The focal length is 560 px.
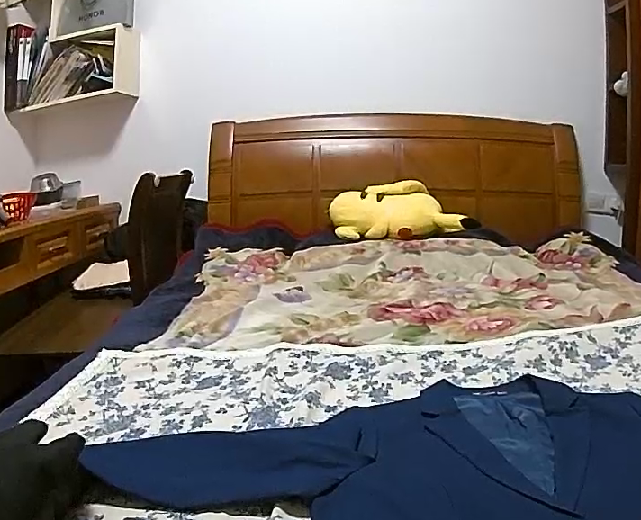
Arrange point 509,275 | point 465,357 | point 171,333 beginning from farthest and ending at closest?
1. point 509,275
2. point 171,333
3. point 465,357

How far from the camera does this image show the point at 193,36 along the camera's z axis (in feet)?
6.931

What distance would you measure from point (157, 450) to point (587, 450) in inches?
18.87

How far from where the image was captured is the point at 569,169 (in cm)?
201.5

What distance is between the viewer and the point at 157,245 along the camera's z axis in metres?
1.543

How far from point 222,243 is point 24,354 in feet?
2.523

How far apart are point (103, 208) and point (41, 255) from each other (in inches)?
19.21

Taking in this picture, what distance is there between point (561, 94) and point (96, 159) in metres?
1.908

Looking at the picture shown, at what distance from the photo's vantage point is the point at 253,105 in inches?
84.63

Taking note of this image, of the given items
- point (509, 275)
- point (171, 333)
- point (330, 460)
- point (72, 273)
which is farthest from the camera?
point (72, 273)

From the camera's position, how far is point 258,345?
1008 millimetres

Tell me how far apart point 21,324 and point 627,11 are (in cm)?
222.4

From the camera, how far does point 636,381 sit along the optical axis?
0.722 m

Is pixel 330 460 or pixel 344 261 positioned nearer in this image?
pixel 330 460

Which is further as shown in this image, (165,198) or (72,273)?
(72,273)

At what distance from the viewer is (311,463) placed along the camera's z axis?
52.6 centimetres

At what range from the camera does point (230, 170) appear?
6.872 feet

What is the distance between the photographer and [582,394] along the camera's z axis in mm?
668

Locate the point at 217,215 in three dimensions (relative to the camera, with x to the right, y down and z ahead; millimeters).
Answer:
(-388, -175, 2078)

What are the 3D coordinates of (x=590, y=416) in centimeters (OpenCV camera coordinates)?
(33.5, 18.8, 61.4)

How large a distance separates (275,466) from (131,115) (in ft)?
6.504

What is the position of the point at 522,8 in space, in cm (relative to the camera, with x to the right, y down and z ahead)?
(76.9, -107.0, 201.6)

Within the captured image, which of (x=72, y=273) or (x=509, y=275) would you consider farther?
(x=72, y=273)
